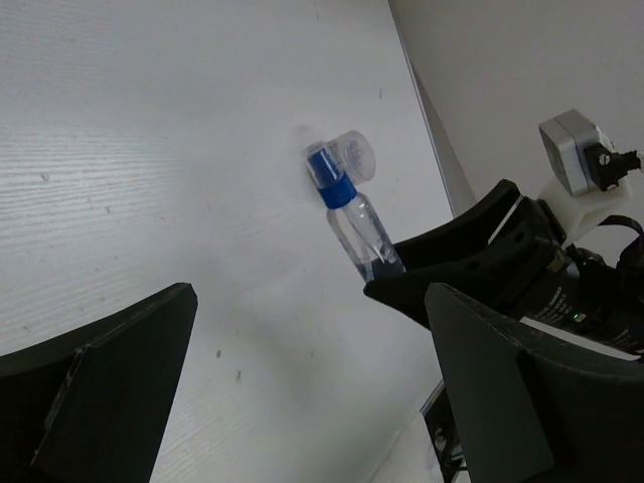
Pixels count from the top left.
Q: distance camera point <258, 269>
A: 362 millimeters
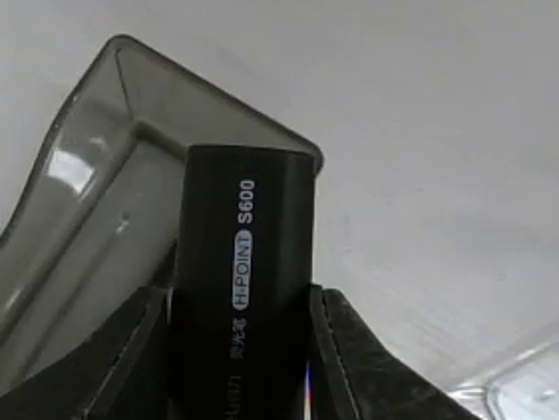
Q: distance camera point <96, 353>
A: 107 millimeters
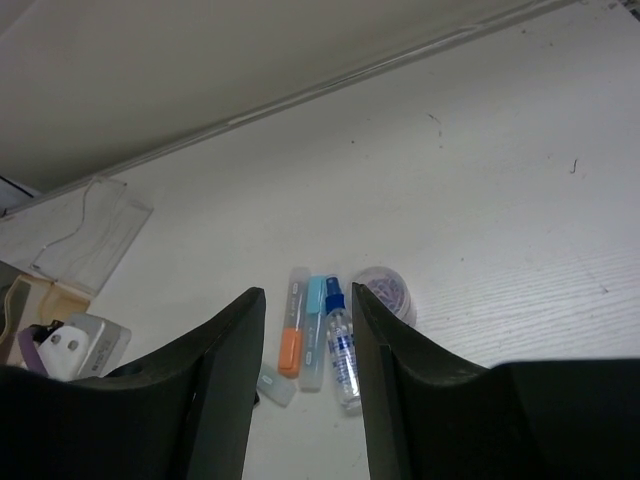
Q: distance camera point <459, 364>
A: 75 millimeters
